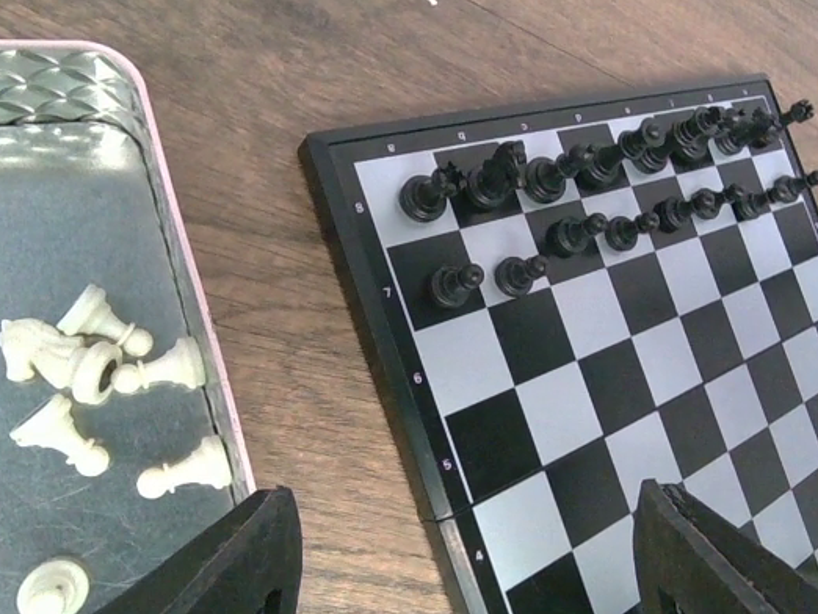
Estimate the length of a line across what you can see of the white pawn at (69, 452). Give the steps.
Physical size ≈ 2.3 cm
Endpoints: (34, 412), (88, 475)
Apparent size = √((88 − 34)² + (475 − 412)²) = 83 px
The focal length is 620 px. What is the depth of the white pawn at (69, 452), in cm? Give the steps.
Distance from the camera = focal length × physical size / apparent size = 620 × 2.3 / 83 = 17.2 cm
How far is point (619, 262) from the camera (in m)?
0.269
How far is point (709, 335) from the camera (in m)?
0.286
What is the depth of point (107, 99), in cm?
18.3
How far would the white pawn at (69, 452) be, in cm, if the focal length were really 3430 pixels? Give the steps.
Distance from the camera = focal length × physical size / apparent size = 3430 × 2.3 / 83 = 95.0 cm
